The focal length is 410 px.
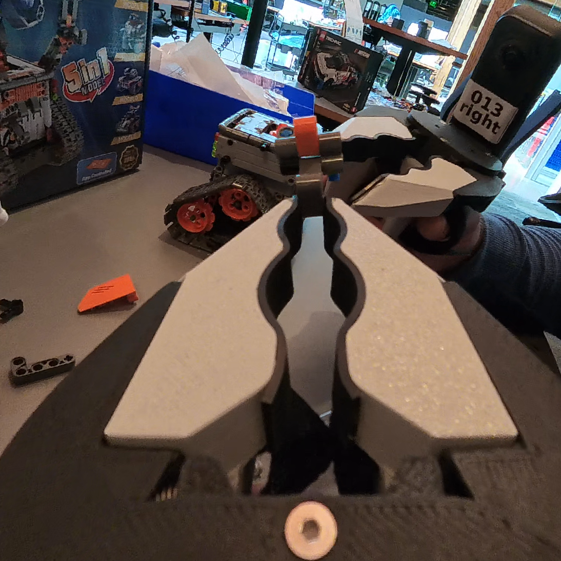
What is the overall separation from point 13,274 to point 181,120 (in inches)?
12.29

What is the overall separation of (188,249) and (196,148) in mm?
223

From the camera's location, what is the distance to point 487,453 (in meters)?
0.06

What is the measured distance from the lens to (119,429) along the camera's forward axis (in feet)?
0.23

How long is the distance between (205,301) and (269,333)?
1.7 cm

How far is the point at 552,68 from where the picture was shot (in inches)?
8.68

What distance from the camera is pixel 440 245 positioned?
0.24m

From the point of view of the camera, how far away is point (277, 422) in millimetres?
79

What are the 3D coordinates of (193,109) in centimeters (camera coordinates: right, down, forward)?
(-11.1, -22.6, 53.2)

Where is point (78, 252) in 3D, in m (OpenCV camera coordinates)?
(-0.168, -0.026, 0.363)

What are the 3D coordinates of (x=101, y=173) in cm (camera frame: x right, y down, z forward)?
(-19.0, -11.8, 45.3)

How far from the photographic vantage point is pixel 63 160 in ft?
1.32

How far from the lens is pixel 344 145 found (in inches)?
8.11

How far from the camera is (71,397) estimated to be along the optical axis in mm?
75

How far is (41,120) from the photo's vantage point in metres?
0.36
